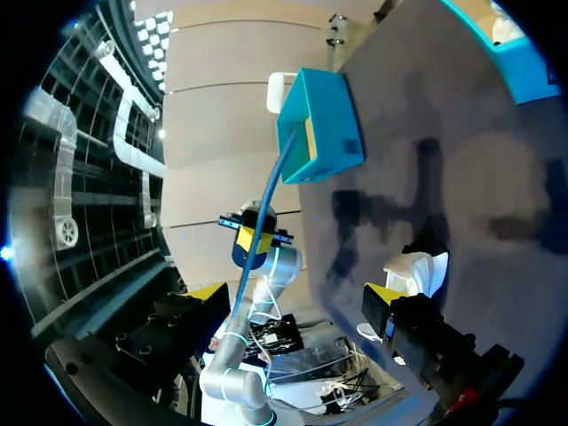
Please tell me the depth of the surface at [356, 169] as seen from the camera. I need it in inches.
19.8 inches
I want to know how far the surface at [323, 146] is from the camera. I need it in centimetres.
41.8 centimetres
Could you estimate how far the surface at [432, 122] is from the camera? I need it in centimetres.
23.9 centimetres
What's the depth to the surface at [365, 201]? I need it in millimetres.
486 millimetres
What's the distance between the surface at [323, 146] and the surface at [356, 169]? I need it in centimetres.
13.9 centimetres
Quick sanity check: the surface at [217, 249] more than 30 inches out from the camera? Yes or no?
yes
